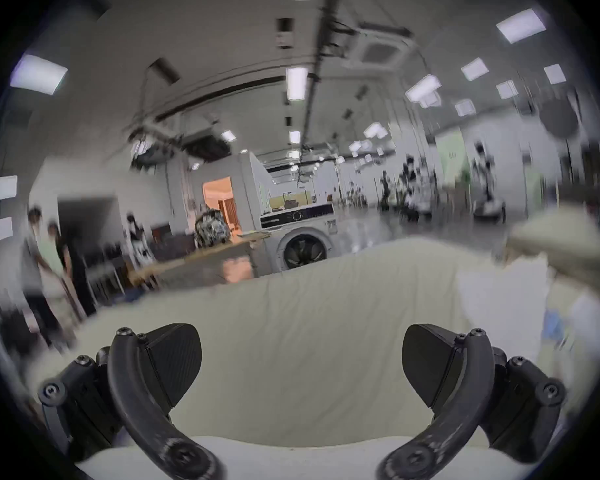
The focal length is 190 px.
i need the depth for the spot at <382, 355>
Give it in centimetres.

about 30.0 cm

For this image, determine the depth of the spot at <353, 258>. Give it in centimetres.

about 86.9 cm

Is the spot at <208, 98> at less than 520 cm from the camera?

yep

